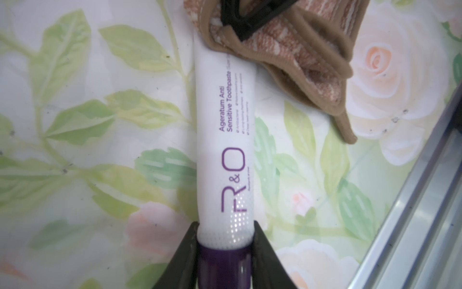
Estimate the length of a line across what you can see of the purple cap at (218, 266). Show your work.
Real size: about 2.5 cm
Edge pixels: (198, 266), (251, 267)
Size in the image = sqrt((251 - 198)^2 + (267 - 266)^2) = 53 px
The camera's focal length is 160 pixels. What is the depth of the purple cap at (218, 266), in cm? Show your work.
Distance from the camera = focal length * real size / size in the image = 160 * 2.5 / 53 = 7.5 cm
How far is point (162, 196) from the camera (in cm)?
9.6
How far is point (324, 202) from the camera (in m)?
0.12
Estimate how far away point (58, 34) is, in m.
0.10
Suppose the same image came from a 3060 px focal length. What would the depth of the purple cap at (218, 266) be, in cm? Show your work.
Distance from the camera = focal length * real size / size in the image = 3060 * 2.5 / 53 = 144.3 cm
